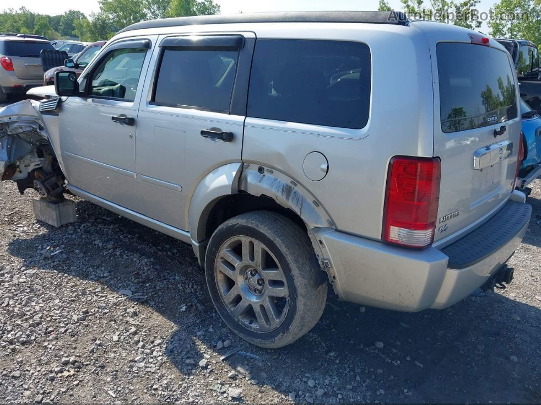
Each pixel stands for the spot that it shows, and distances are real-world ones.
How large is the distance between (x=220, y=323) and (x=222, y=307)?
0.56 feet

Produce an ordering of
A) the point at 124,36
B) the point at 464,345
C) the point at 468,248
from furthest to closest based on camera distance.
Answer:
the point at 124,36 → the point at 464,345 → the point at 468,248

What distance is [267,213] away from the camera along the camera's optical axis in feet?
9.62

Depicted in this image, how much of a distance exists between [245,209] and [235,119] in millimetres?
710

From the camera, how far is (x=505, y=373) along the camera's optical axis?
9.60 ft

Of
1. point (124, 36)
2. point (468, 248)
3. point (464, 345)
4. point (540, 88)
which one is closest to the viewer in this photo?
point (468, 248)

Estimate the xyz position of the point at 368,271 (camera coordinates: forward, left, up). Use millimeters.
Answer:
(2480, -532, -374)

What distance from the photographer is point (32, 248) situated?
434cm

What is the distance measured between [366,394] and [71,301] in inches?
89.5

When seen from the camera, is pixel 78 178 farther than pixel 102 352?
Yes

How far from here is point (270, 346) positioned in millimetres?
2948

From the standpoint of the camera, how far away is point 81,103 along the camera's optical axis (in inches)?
160

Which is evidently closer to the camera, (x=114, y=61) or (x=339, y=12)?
(x=339, y=12)

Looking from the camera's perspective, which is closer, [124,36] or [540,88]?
[124,36]

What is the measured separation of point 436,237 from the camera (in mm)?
2463

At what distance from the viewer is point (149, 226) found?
3.84 m

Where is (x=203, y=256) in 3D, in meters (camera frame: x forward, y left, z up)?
(3.38, 0.50, -0.40)

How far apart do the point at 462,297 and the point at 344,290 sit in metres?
0.69

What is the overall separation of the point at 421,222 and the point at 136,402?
6.12ft

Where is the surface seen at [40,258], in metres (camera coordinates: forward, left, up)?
(4.14, 2.10, -0.51)

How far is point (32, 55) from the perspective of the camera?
1292 centimetres

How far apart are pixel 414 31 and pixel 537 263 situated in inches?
129

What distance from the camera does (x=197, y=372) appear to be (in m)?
2.82
